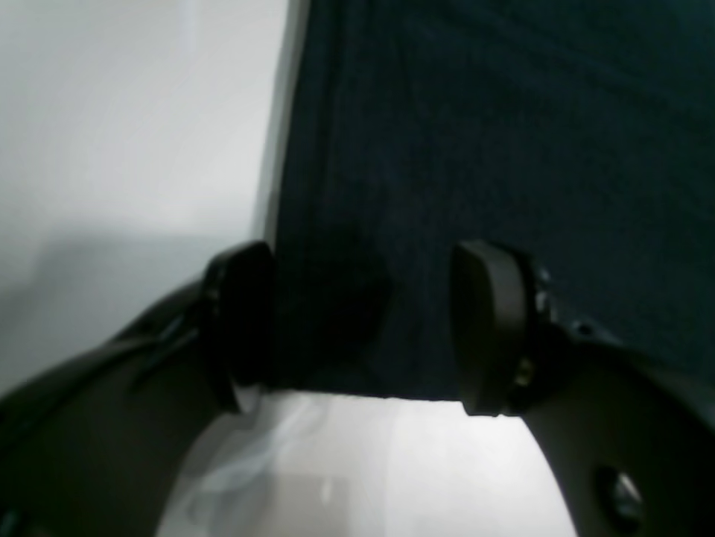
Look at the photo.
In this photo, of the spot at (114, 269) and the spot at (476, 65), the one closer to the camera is the spot at (114, 269).
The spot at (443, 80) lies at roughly 5.8 inches from the camera.
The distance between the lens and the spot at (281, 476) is 4.7 inches.
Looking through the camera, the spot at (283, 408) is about 4.8 inches away.
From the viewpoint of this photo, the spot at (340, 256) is 4.7 inches away.
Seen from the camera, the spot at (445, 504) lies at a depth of 5.1 inches.
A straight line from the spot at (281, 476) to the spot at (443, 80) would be 5.7 inches long.
